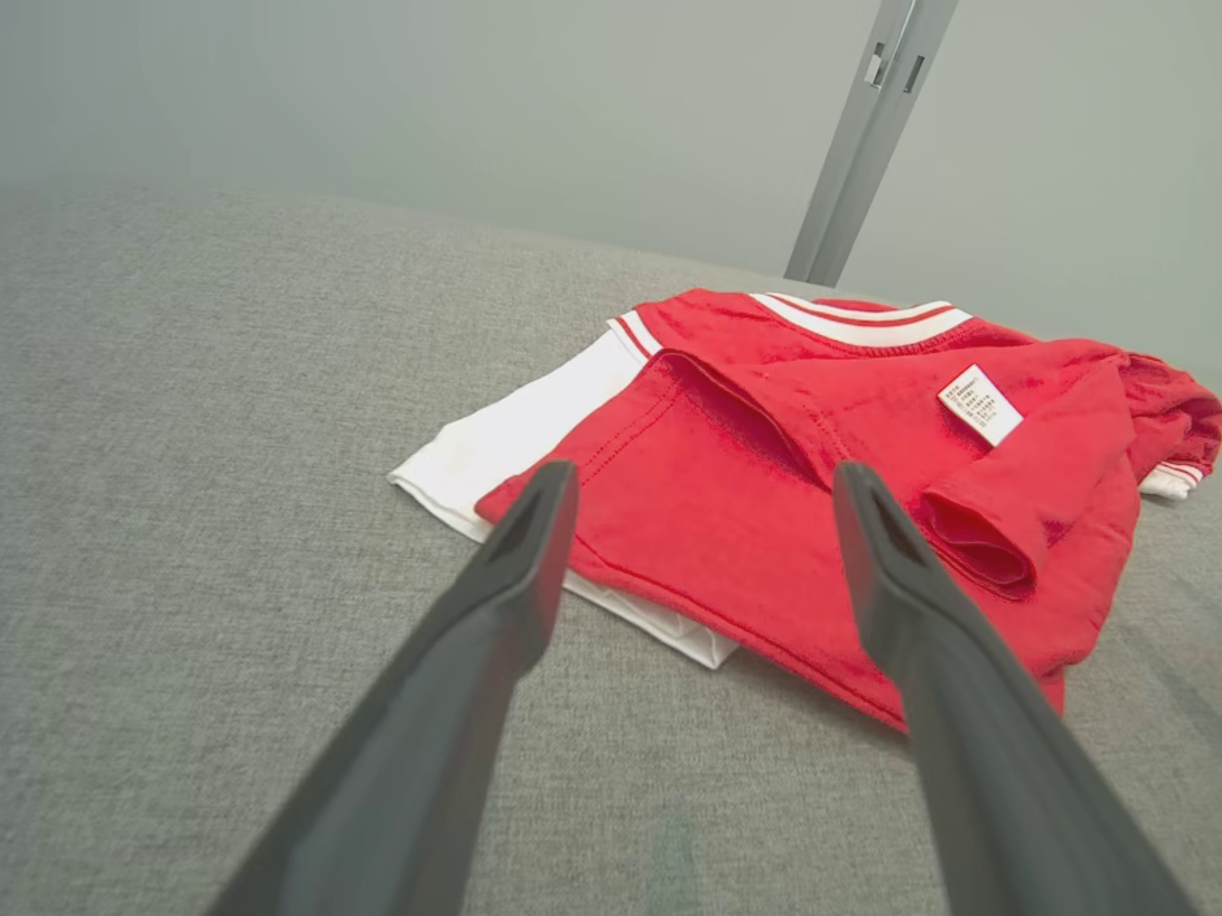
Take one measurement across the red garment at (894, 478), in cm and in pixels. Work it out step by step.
Physical span ≈ 19.7 cm
Edge pixels: (649, 360), (1116, 586)
Apparent span = √((1116 − 649)² + (586 − 360)²) = 519 px
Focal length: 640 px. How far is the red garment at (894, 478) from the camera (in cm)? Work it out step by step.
Depth = focal length × physical span ÷ apparent span = 640 × 19.7 ÷ 519 = 24.3 cm
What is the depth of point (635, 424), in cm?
24.3
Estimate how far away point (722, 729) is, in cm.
17.3
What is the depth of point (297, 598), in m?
0.169
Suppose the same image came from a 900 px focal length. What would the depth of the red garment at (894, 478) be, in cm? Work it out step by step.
Depth = focal length × physical span ÷ apparent span = 900 × 19.7 ÷ 519 = 34.2 cm
